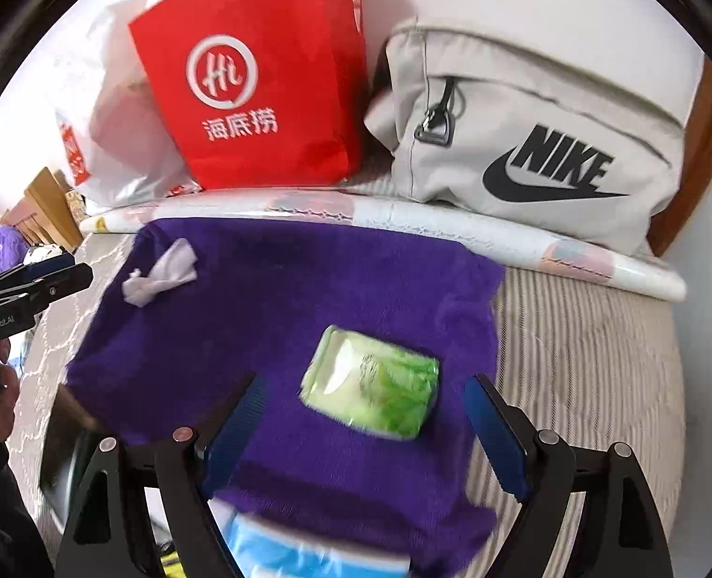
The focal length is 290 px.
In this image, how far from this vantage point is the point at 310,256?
0.771 ft

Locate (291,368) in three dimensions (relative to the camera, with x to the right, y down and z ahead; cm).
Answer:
(-4.6, 5.6, 19.6)

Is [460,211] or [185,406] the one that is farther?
[460,211]

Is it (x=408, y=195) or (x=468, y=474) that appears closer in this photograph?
(x=468, y=474)

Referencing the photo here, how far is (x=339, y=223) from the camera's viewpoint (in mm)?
228

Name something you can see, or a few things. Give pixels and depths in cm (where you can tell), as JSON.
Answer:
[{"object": "grey Nike bag", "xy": [538, 134], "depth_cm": 16.8}, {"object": "blue-and-white package", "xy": [313, 561]}, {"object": "green tissue pack", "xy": [372, 383], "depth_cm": 16.3}]

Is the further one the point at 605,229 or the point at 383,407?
the point at 605,229

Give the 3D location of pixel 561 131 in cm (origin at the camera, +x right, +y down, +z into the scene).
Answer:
(16.0, -12.6, 15.9)

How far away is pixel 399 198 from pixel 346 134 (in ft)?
0.28

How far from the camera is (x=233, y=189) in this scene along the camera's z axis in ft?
1.08

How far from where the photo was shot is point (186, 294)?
244 mm

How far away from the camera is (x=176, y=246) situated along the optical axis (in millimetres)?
245

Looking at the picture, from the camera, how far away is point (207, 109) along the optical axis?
0.23 metres

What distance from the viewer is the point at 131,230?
1.004 ft

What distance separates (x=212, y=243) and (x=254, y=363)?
13.0 cm

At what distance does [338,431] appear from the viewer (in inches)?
6.61

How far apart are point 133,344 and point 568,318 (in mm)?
402

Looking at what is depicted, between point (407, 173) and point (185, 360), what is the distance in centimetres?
25.3
